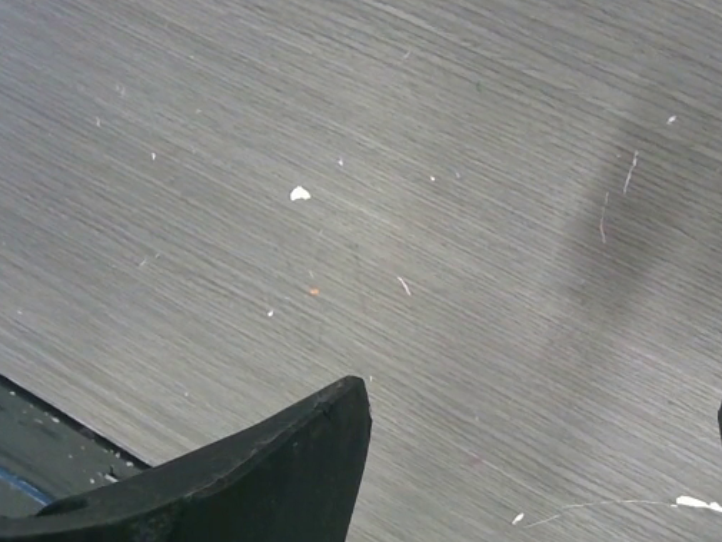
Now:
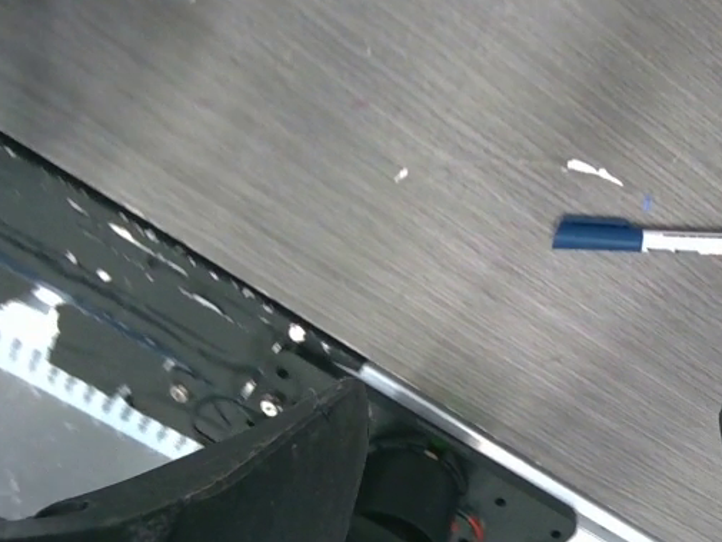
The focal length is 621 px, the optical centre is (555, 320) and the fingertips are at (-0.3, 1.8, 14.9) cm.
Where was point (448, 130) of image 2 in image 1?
[555, 478]
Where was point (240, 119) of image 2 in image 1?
[376, 479]
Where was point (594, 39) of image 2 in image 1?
[683, 388]
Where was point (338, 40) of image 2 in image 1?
[449, 411]
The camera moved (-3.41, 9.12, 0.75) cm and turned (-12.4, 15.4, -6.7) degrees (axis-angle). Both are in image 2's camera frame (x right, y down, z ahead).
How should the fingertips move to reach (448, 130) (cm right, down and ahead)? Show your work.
In image 1: (555, 478)
Lens distortion: small
With the camera's turn undone = (555, 478) rotated by (12.4, -15.4, 6.7) degrees = (375, 332)
Disparity in y = 332 - 130 = 202 px
Pixels from centre = 332 - 320 = 12 px
Depth = (focal length * move down - pixels from centre * move ahead) / disparity = (621 * 9.12 - 12 * 0.75) / 202 = (5663.52 - 9) / 202 = 5654.52 / 202 = 28.0 cm
Right of the camera = (x - centre x) * depth / focal length = (448 - 555) * 28.0 / 621 = -4.8 cm
Down from the camera = (y - centre y) * depth / focal length = (130 - 320) * 28.0 / 621 = -8.6 cm
From the fingertips = (right, down, depth) - fingertips = (-4.8, -8.6, 28.0) - (-0.3, 1.8, 14.9) = (-4.5, -10.4, 13.1) cm
If I closed now, would that point be between the fingertips? no
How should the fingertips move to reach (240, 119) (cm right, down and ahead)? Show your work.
In image 1: (376, 479)
Lens distortion: small
With the camera's turn undone = (376, 479) rotated by (12.4, -15.4, 6.7) degrees = (172, 318)
Disparity in y = 318 - 119 = 199 px
Pixels from centre = 318 - 320 = -2 px
Depth = (focal length * move down - pixels from centre * move ahead) / disparity = (621 * 9.12 - (-2) * 0.75) / 199 = (5663.52 - (-1.5)) / 199 = 5665.02 / 199 = 28.5 cm
Right of the camera: about -14.7 cm
Down from the camera: about -9.3 cm
From the fingertips = (right, down, depth) - fingertips = (-14.7, -9.3, 28.5) - (-0.3, 1.8, 14.9) = (-14.4, -11.1, 13.6) cm
If I closed now, would that point be between the fingertips? no
